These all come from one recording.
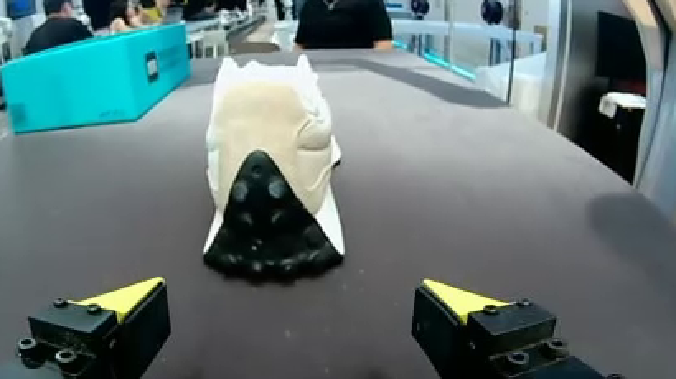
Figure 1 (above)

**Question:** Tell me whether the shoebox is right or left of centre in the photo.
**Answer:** left

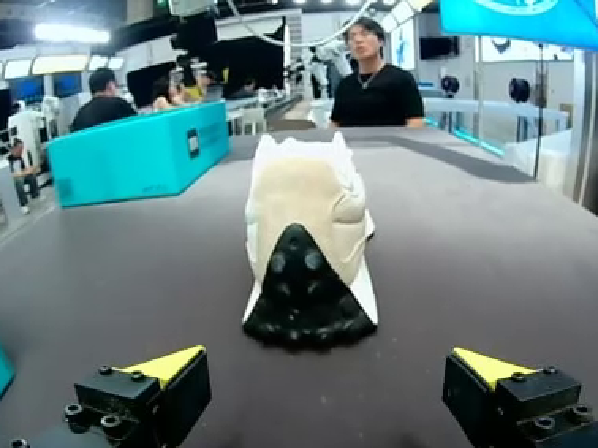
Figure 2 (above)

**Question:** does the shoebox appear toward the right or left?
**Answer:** left

